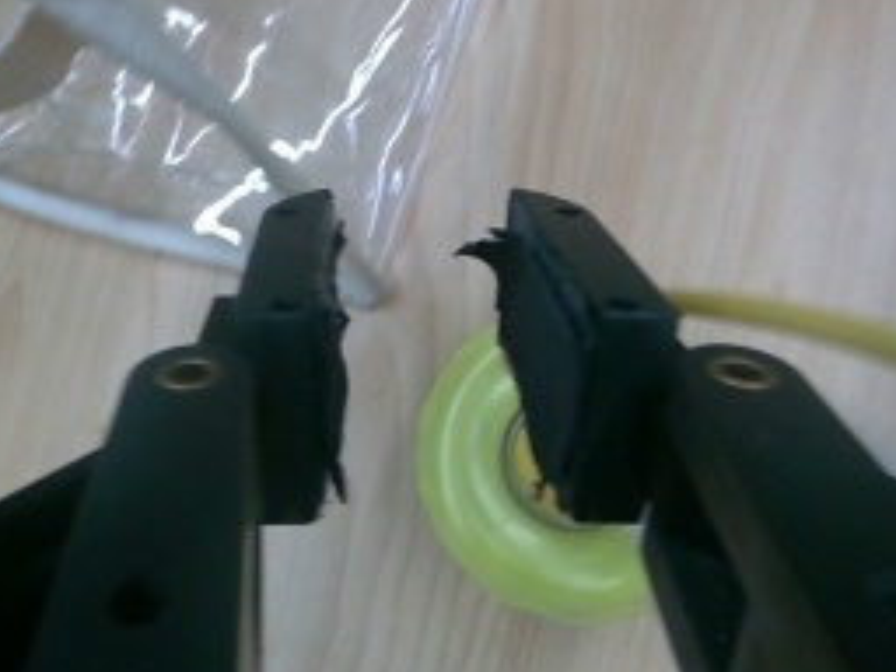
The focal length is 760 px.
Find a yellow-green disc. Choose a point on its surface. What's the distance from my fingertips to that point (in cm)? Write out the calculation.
Where the fingertips would meet: pixel (432, 280), depth: about 11.2 cm
Yellow-green disc: pixel (561, 572), depth: about 21.5 cm
Ahead = object depth - fingertip depth = 21.5 - 11.2 = 10.3 cm
Right of the fingertips: about 4.6 cm
Down from the fingertips: about 8.5 cm
Total distance = sqrt(ahead^2 + right^2 + down^2) = sqrt(10.3^2 + 4.6^2 + 8.5^2) = 14.1 cm
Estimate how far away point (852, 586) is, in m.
0.051
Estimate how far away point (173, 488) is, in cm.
6.2
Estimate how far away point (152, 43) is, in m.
0.131
